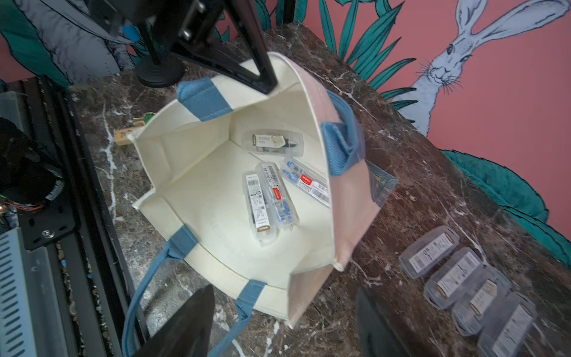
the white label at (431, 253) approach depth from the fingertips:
22.3 centimeters.
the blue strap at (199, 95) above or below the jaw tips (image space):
Above.
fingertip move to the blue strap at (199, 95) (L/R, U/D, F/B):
7.7 centimeters to the left; 7.3 centimeters up; 13.2 centimeters forward.
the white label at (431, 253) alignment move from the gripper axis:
27.8 centimeters to the right; 19.1 centimeters down.
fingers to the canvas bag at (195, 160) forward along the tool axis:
25.2 centimeters.
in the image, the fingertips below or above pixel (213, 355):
Above.
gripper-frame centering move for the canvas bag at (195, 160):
15.0 centimeters to the left; 3.0 centimeters down.
